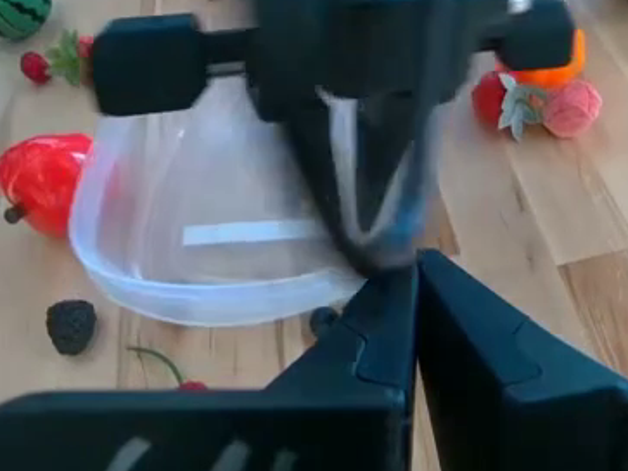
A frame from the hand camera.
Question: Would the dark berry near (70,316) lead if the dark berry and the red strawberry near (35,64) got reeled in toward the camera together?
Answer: Yes

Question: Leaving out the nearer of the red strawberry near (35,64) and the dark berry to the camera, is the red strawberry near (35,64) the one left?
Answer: Yes

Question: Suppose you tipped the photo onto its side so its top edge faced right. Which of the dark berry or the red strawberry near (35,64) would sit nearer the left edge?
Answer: The dark berry

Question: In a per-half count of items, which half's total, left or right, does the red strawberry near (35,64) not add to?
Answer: Right

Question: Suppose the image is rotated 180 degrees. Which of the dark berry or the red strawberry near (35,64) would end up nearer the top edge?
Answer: The dark berry

